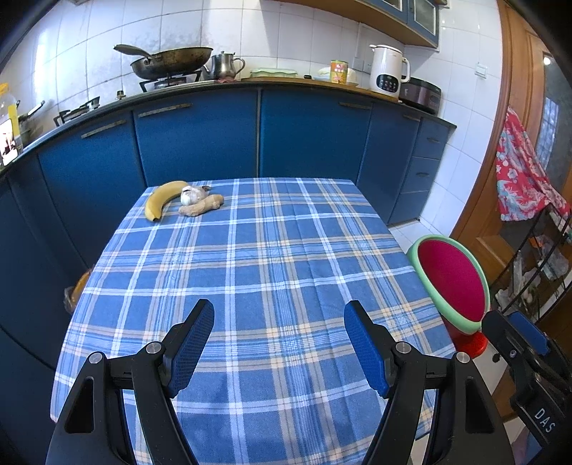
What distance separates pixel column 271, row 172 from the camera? 752 mm
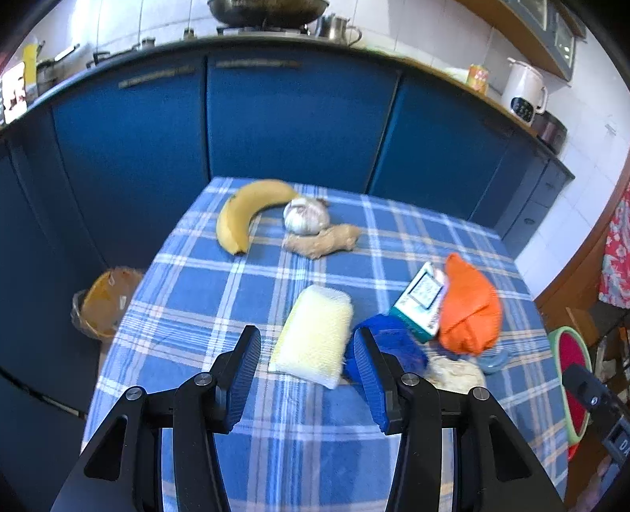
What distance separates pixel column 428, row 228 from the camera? 354 mm
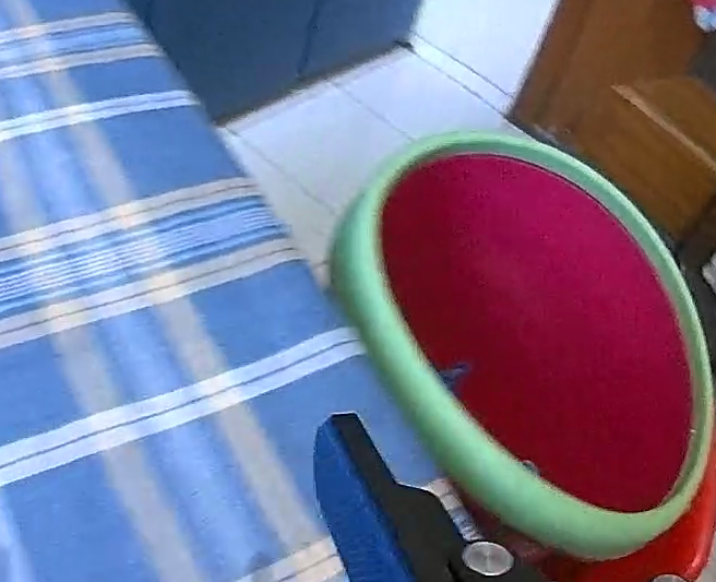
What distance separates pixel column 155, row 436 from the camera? 206 mm
